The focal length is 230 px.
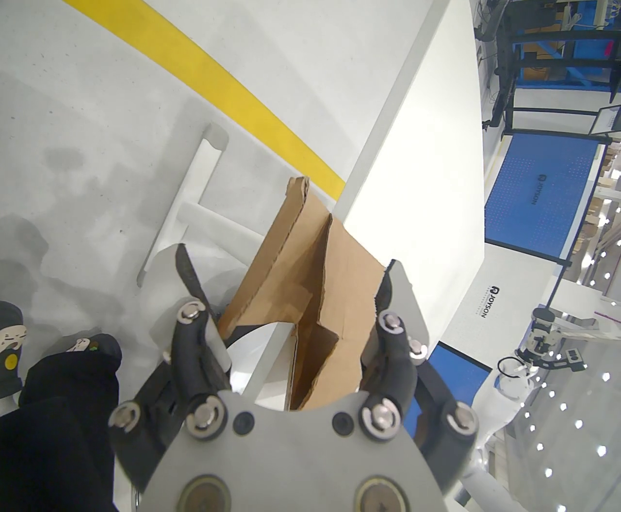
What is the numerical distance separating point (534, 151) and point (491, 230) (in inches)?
45.40

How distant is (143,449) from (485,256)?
12.350 ft

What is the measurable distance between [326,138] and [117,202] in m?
0.77

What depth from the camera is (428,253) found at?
34.6 centimetres

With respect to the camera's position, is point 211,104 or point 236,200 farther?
point 236,200

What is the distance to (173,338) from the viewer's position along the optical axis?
81 millimetres

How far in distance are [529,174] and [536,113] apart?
0.72m

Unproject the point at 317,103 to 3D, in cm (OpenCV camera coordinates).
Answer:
(7.5, -58.6, 84.8)

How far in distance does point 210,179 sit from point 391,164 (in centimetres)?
63.3

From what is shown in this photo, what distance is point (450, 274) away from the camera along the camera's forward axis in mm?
539

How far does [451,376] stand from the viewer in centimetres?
283.5

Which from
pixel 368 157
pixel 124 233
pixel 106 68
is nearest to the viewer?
pixel 368 157

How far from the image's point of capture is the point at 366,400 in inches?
2.40

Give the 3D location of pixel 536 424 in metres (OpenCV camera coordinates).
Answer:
(5.030, 3.459, 4.317)

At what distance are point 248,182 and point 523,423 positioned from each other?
7.34m

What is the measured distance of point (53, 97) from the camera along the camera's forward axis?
1.367 ft

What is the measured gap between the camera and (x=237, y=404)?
61mm

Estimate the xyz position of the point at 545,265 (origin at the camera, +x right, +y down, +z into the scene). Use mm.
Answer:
(2830, 59, 2456)

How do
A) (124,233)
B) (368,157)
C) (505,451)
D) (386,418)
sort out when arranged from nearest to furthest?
(386,418)
(368,157)
(124,233)
(505,451)

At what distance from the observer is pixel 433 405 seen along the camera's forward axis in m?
0.07

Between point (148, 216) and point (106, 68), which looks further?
point (148, 216)

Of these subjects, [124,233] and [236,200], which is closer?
[124,233]

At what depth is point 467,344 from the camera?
9.263ft
